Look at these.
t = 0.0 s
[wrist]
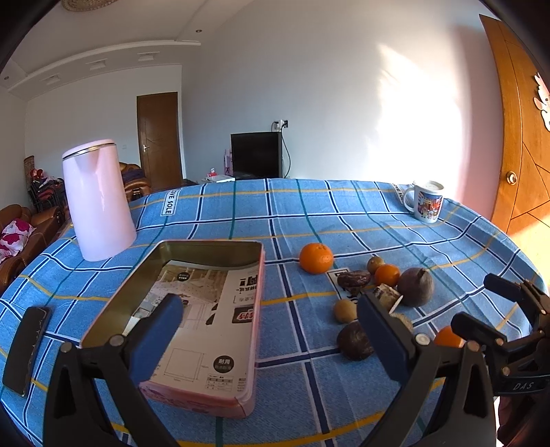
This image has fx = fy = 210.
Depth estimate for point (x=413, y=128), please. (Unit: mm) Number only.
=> 893
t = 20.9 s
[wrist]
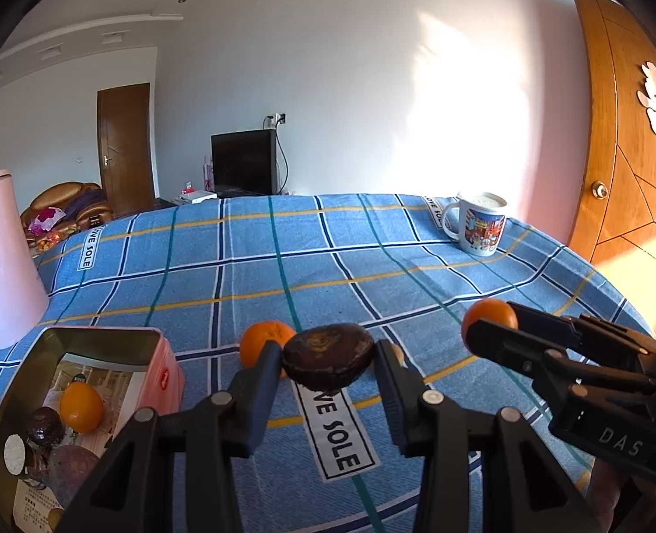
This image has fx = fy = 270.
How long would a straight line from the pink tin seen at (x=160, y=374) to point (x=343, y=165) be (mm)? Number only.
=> 1415
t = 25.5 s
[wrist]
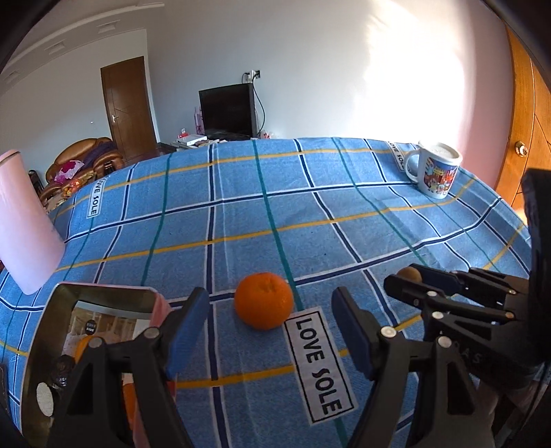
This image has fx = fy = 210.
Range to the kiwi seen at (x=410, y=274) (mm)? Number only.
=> 144
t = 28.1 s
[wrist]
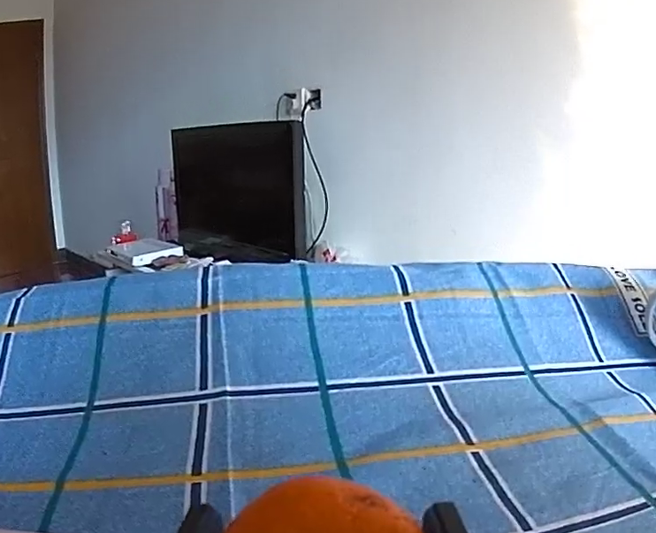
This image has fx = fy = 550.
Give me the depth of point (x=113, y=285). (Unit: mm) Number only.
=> 402
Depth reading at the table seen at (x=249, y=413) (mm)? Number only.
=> 322
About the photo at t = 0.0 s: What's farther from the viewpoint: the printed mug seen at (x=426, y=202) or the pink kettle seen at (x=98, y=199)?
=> printed mug
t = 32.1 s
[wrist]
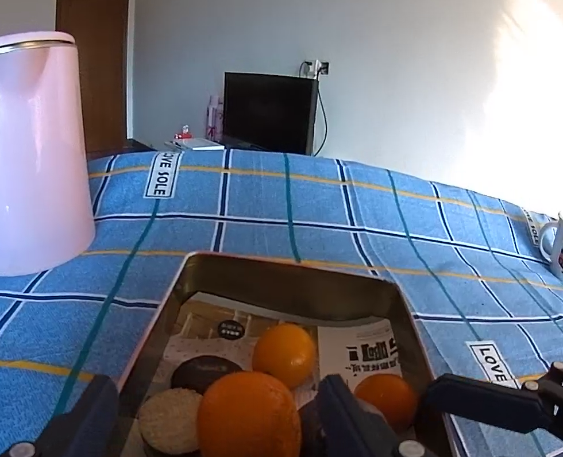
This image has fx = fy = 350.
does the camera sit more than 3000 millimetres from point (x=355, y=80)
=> No
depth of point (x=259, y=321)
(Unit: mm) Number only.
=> 242
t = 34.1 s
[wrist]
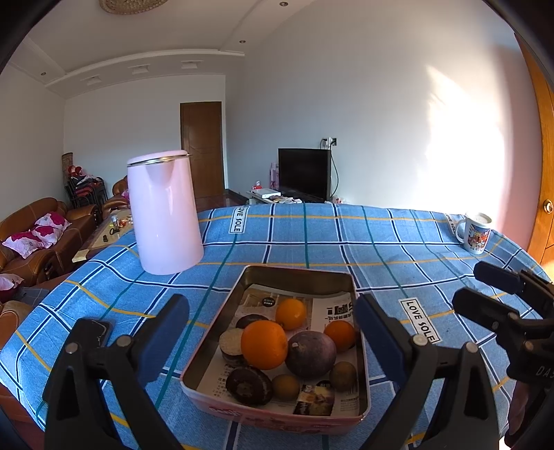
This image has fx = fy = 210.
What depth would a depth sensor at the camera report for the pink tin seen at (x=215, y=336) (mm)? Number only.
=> 198
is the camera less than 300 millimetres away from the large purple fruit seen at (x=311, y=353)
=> Yes
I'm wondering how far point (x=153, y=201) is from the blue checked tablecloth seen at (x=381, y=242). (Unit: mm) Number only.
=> 472
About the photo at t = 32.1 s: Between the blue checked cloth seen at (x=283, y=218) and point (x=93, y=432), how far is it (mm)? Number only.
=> 345
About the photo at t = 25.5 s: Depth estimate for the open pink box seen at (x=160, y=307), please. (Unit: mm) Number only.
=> 129
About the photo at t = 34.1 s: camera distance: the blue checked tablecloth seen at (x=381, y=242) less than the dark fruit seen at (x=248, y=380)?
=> No
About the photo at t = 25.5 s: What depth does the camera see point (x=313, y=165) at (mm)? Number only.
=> 342
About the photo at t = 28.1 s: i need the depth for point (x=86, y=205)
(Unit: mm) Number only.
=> 3571
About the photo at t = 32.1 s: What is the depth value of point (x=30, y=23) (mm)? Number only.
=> 2674
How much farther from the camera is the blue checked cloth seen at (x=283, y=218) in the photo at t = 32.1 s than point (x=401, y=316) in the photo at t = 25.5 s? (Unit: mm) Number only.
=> 255
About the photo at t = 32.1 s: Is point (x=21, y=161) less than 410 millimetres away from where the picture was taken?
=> Yes
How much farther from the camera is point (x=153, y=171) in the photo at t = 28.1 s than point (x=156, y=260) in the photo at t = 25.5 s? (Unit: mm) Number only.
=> 2461
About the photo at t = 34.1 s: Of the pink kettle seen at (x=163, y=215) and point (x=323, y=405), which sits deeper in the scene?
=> pink kettle seen at (x=163, y=215)
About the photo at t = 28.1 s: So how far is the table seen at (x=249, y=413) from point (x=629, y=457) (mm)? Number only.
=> 235
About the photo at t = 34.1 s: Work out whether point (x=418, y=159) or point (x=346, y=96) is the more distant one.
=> point (x=346, y=96)
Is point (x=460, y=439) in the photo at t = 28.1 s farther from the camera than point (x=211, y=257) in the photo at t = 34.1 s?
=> No
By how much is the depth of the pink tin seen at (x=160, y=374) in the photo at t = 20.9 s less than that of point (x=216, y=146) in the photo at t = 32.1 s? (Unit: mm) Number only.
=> 2065
